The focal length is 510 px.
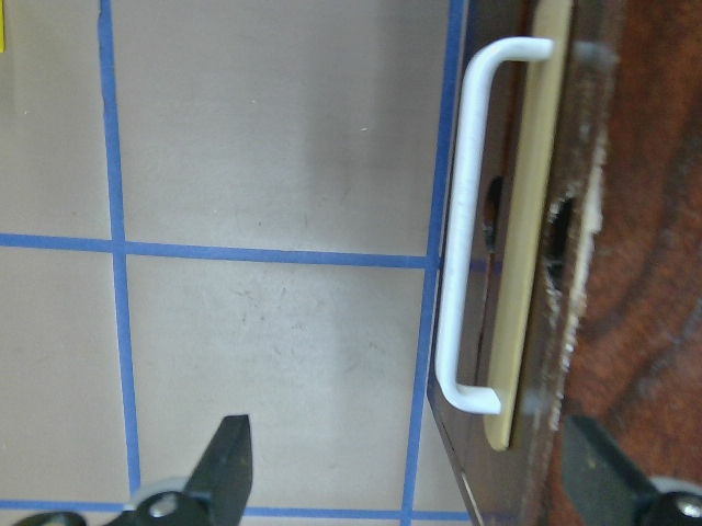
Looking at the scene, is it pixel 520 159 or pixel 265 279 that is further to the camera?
pixel 265 279

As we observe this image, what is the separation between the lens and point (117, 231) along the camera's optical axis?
15.19 inches

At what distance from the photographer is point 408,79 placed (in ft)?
1.19

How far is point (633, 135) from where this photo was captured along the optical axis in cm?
18.1

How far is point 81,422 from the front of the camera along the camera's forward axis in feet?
1.39

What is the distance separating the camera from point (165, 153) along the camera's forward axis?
373mm

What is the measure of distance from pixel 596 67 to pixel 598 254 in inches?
2.64

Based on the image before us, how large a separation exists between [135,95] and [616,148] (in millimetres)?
318

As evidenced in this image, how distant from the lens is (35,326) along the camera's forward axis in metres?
0.40

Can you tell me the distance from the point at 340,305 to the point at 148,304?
15.1 cm

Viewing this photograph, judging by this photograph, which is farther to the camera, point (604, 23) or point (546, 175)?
point (546, 175)

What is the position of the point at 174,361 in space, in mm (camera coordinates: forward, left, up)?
(413, 145, -78)

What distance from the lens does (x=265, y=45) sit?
356mm

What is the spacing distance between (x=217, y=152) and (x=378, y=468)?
296 millimetres

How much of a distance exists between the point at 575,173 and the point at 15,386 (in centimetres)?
44.4

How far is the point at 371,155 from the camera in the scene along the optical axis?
1.234 ft

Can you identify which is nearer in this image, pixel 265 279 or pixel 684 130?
pixel 684 130

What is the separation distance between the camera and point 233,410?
16.75 inches

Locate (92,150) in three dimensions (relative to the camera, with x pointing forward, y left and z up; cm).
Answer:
(37.1, 19.1, 8.4)

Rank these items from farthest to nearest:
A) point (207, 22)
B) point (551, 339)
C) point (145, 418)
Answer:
point (145, 418)
point (207, 22)
point (551, 339)

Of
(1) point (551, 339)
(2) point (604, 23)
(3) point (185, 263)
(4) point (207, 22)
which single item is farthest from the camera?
(3) point (185, 263)

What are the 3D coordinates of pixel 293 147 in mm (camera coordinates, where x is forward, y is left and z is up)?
(373, 44, 86)

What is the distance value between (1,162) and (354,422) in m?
0.34
